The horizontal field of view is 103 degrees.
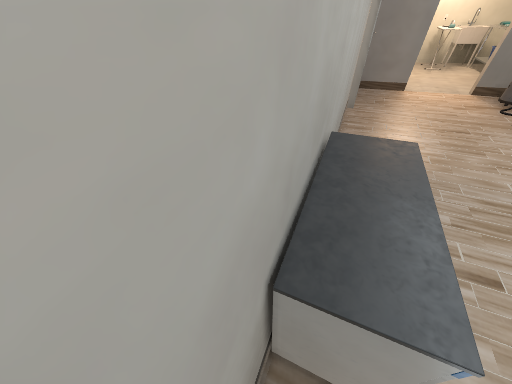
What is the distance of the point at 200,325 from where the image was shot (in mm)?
238

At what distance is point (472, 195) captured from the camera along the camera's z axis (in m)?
1.869

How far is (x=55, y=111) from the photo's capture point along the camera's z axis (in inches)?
3.01

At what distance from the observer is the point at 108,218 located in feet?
0.345

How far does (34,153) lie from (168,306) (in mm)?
147

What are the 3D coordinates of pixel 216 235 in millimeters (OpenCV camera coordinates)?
(-43, 47, 221)

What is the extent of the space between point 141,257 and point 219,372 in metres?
0.351

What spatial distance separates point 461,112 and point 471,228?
2819 mm

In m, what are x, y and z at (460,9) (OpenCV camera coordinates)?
(5.353, -4.778, 5.332)

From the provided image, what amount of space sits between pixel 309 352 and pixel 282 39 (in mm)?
996

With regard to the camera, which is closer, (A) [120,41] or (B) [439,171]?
(A) [120,41]

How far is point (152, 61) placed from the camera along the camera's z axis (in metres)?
0.107

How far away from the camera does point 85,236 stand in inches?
3.82

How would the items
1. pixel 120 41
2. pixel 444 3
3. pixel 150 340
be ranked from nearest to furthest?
pixel 120 41 → pixel 150 340 → pixel 444 3

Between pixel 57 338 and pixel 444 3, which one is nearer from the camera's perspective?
pixel 57 338

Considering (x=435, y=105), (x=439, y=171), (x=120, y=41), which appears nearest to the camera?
(x=120, y=41)

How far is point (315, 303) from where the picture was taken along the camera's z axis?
0.518 metres

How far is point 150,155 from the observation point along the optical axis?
4.70 inches

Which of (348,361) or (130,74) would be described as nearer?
(130,74)

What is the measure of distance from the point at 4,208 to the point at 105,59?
68 mm

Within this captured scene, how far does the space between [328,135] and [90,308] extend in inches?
57.16

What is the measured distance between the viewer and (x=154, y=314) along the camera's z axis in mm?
157

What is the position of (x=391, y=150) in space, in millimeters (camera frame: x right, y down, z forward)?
(699, -214, 1051)
